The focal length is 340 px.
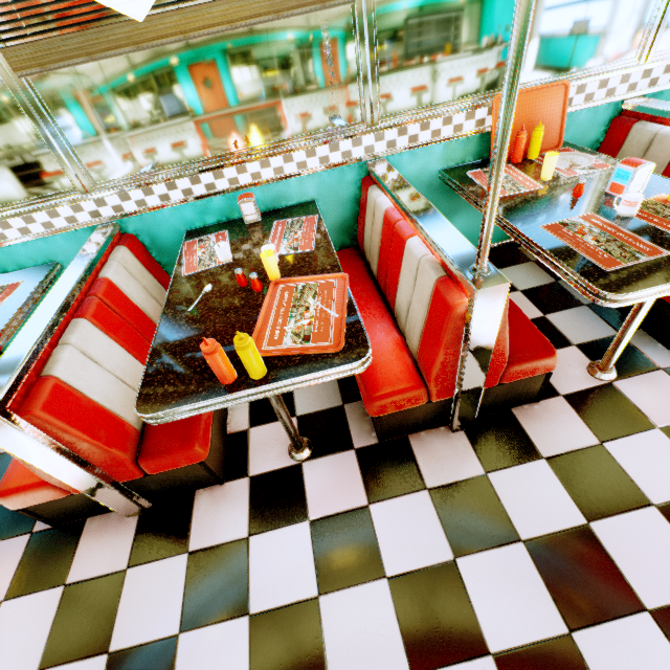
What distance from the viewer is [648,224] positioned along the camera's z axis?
1.69 meters

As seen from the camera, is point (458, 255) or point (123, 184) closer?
point (458, 255)

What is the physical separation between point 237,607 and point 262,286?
1.58 meters

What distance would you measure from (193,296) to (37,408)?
0.84 m

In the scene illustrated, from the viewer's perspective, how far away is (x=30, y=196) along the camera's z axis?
2.26m

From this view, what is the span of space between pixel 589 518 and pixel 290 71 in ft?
9.74

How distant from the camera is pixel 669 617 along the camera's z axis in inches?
53.0

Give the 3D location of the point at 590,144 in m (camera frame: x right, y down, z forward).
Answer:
(2.07, -1.54, 2.71)

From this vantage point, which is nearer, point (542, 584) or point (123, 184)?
point (542, 584)

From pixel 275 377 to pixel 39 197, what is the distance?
7.41ft

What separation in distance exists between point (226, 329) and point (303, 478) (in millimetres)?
1004

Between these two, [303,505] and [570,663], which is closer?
[570,663]

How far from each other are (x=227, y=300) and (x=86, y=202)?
144 centimetres

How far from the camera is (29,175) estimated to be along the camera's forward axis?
7.14 ft

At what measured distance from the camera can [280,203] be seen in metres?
2.56

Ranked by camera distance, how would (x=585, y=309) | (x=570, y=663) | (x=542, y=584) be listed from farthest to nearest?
1. (x=585, y=309)
2. (x=542, y=584)
3. (x=570, y=663)

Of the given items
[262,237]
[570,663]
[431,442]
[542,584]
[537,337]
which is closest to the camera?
[570,663]

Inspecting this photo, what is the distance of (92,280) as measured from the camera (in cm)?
202

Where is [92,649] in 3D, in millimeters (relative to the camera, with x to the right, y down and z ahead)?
(-1134, 1472, 1567)

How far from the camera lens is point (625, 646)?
1.31 m

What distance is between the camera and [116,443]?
5.42 ft

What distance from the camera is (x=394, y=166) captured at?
99.9 inches

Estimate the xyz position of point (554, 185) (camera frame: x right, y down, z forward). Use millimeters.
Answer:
(1394, -948, 2129)
